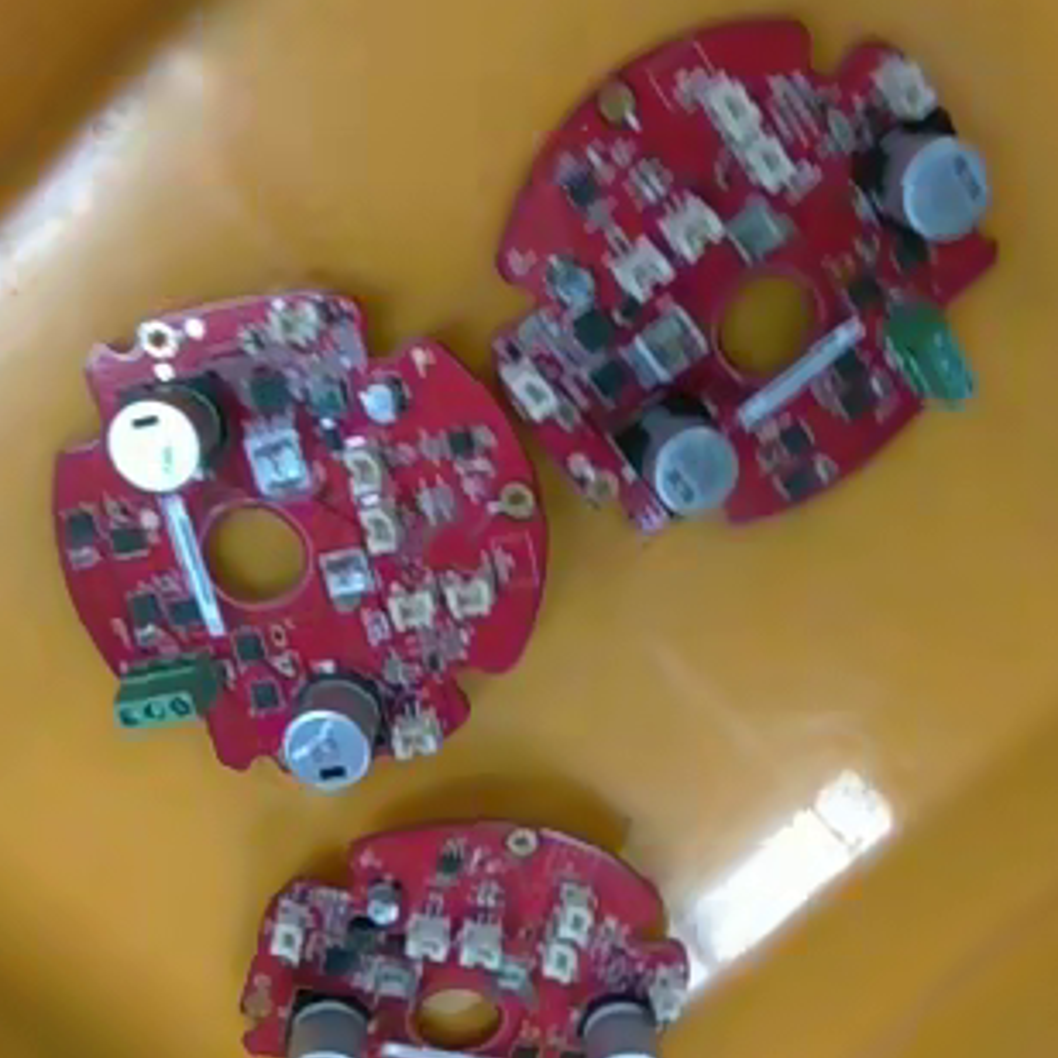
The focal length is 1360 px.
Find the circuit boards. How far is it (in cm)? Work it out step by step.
Position in the image: (300, 530)
Edge pixels: (236, 304), (370, 773)
Size in the image = √((370 − 236)² + (773 − 304)²) = 488 px
True size ≈ 8.7 cm
Depth = focal length × true size ÷ size in the image = 1360 × 8.7 ÷ 488 = 24.2 cm
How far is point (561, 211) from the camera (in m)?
0.230
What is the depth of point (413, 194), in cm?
23.8
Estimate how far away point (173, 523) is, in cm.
24.9
